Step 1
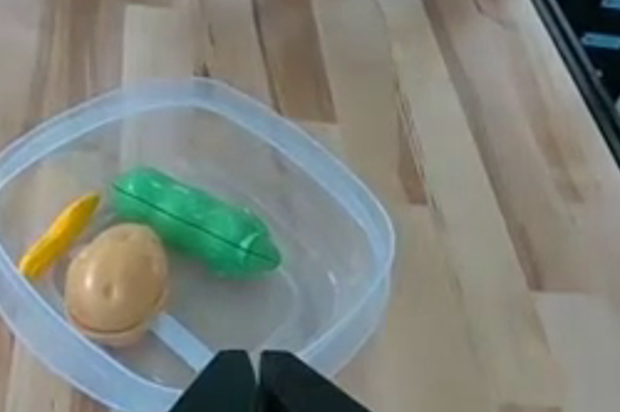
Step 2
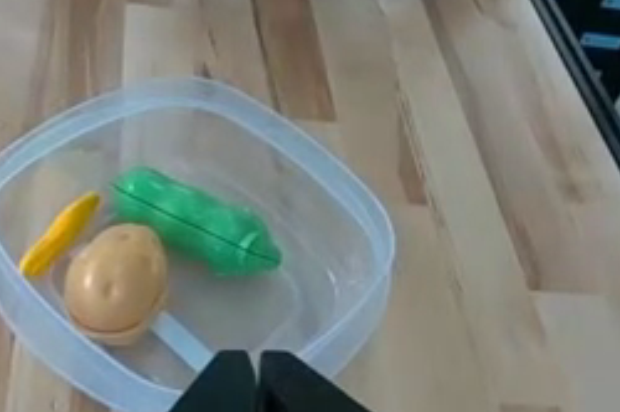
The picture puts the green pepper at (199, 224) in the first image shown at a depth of 388 millimeters.
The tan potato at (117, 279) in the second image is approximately 46 millimeters in width.
